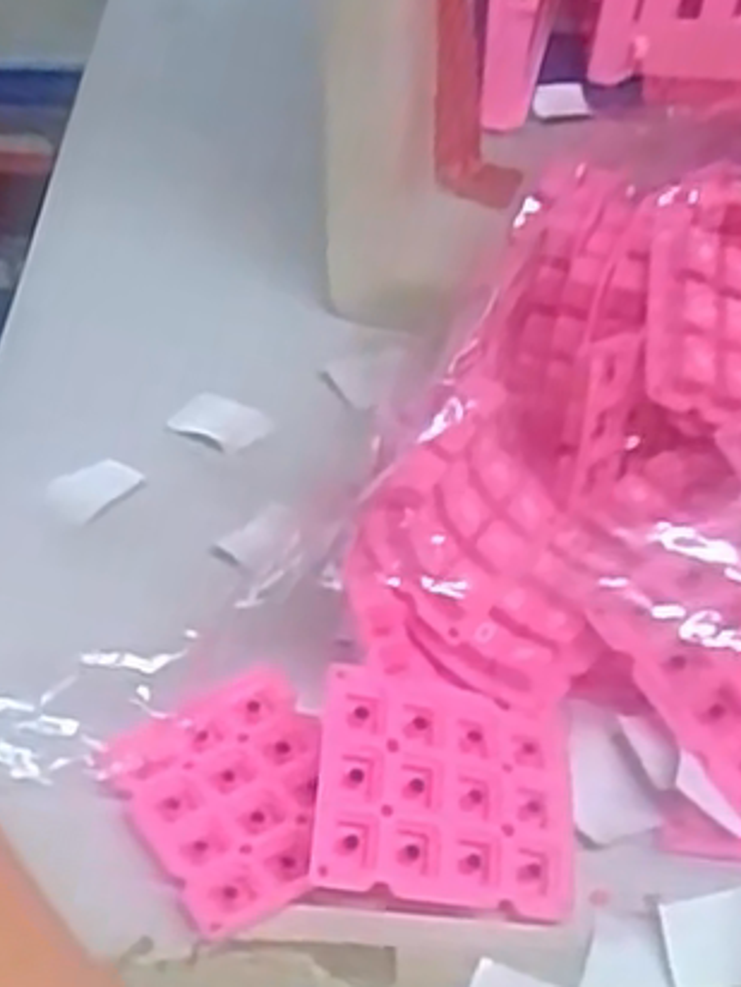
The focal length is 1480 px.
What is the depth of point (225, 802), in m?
0.342
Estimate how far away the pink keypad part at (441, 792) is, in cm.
33.7
